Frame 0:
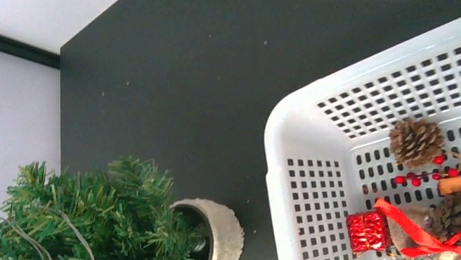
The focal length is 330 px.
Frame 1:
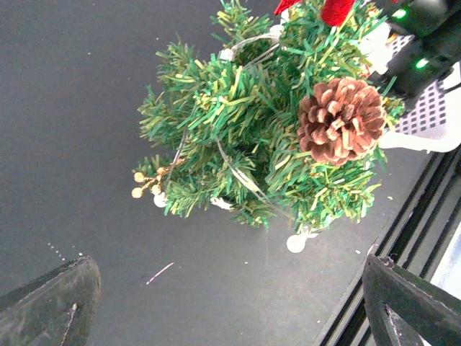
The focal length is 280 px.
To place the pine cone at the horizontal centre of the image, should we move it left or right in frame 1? left
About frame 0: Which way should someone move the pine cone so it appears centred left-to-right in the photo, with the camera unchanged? left
